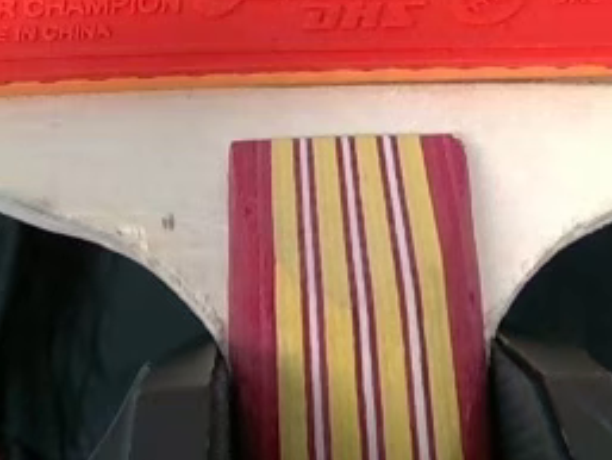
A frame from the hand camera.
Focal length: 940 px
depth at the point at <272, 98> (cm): 11
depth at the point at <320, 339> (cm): 8
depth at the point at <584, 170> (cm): 10
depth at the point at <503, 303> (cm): 9
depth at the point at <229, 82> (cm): 11
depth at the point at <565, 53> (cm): 11
